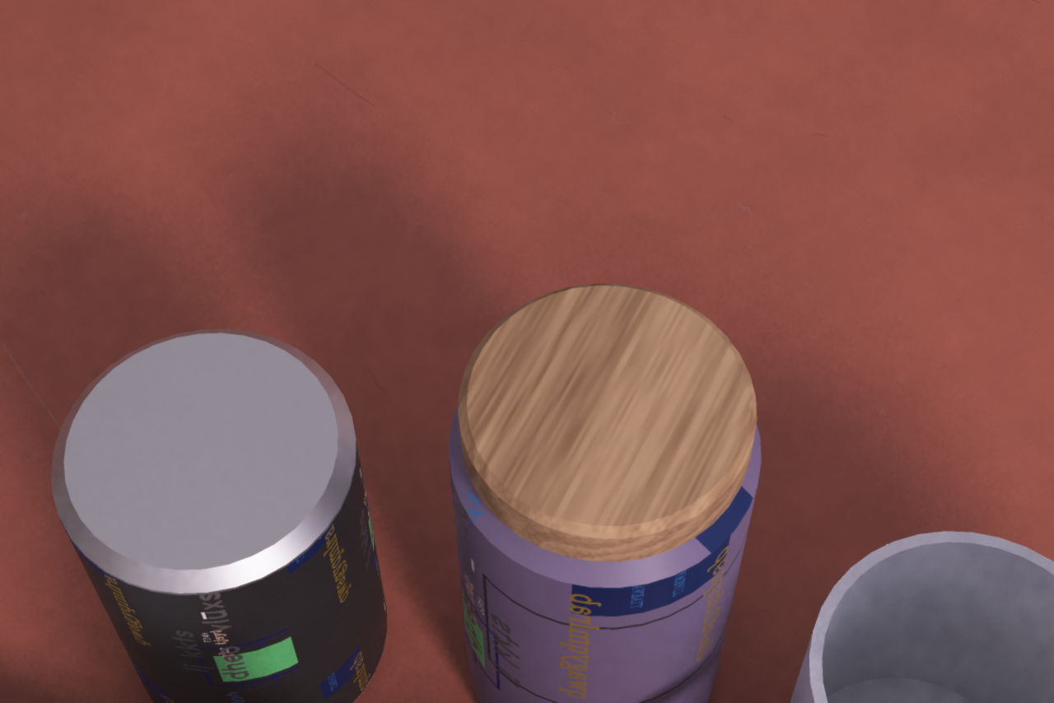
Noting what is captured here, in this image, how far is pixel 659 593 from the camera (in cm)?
38.7

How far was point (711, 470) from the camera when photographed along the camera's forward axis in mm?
373

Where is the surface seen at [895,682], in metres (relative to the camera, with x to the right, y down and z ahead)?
(0.106, 0.095, 0.495)

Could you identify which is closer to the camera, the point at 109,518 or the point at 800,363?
the point at 109,518

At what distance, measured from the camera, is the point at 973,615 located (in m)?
0.453

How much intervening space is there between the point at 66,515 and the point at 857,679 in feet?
0.743

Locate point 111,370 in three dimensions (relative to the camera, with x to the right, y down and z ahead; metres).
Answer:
(-0.103, 0.005, 0.429)

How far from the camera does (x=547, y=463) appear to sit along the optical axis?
1.226ft

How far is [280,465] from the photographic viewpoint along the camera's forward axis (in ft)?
1.357

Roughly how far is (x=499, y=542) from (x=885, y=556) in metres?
0.101

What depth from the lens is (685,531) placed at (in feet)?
1.222

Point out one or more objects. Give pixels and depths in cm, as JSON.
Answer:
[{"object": "jar", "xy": [601, 498], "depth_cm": 36.9}]

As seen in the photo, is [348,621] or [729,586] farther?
[348,621]

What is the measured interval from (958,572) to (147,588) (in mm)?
201

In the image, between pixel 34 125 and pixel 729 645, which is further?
pixel 34 125

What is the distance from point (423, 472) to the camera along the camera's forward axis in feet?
1.765

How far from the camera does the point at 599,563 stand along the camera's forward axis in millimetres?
378

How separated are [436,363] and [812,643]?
0.191 metres
